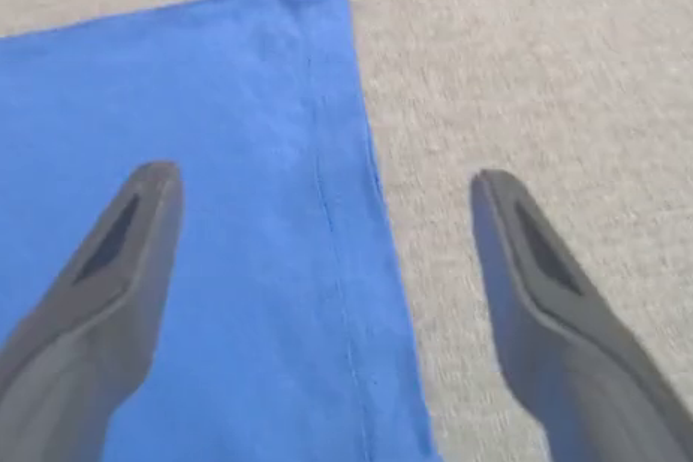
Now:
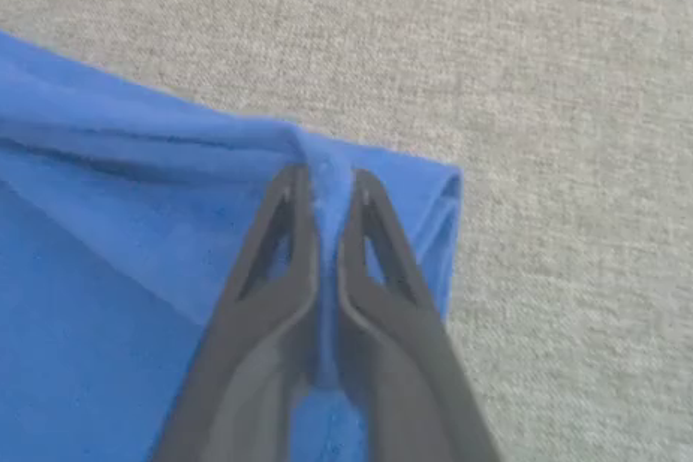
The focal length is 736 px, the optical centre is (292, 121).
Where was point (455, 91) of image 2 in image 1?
[351, 87]
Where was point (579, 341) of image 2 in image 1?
[472, 186]
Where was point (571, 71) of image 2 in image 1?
[417, 55]
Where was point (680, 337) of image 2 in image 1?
[529, 165]
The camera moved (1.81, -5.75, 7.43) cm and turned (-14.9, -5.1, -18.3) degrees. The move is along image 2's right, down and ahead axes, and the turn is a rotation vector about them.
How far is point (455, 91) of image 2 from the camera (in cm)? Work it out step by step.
Match in image 1: (351, 87)
Lens distortion: small
Without the rotation = (351, 87) rotated by (14.9, 5.1, 18.3) degrees = (461, -77)
Shift in y = -77 - 91 = -168 px
Pixels from centre = -77 - 121 = -198 px
Depth = (focal length * move down - pixels from centre * move ahead) / shift = (736 * (-5.75) - (-198) * 7.43) / (-168) = (-4232 - (-1471.14)) / (-168) = -2760.86 / (-168) = 16.4 cm
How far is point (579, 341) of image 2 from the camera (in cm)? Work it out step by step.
Match in image 1: (472, 186)
Lens distortion: small
Without the rotation = (472, 186) rotated by (14.9, 5.1, 18.3) degrees = (543, 61)
Shift in y = 61 - 341 = -280 px
Pixels from centre = 61 - 121 = -60 px
Depth = (focal length * move down - pixels from centre * move ahead) / shift = (736 * (-5.75) - (-60) * 7.43) / (-280) = (-4232 - (-445.8)) / (-280) = -3786.2 / (-280) = 13.5 cm
